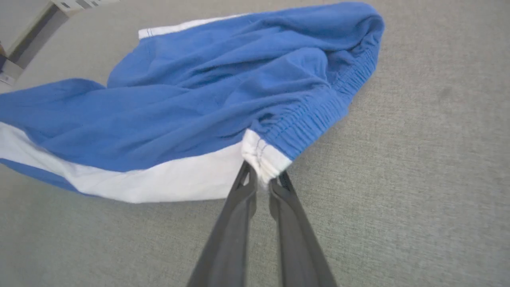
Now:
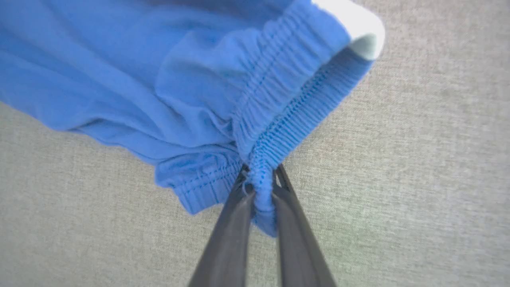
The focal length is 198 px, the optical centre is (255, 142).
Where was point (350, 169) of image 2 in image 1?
[409, 226]
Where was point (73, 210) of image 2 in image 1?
[155, 236]
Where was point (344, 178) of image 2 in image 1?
[405, 233]
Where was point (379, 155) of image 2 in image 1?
[434, 216]
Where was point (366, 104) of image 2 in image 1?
[419, 173]
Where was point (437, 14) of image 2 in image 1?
[469, 110]
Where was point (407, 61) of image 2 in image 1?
[449, 143]
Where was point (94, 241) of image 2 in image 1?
[169, 268]
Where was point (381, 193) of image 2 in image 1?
[438, 250]
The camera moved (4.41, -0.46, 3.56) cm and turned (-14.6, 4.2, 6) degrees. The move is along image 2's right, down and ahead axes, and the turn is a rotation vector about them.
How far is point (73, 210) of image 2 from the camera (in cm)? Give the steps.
In image 1: (155, 236)
Lens distortion: too large to triangulate
Estimated depth ≈ 14.2 cm
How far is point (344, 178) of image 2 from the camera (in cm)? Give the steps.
In image 1: (405, 233)
Lens distortion: small
Without the rotation = (405, 233) rotated by (14.6, -4.2, -6) degrees = (380, 161)
Shift in x = 380 - 344 = 36 px
Pixels from centre = 380 - 255 = 125 px
Depth = (focal length · move right - pixels from centre · move ahead) / shift = (198 · 4.41 - 125 · 3.56) / 36 = (873.18 - 445) / 36 = 428.18 / 36 = 11.9 cm
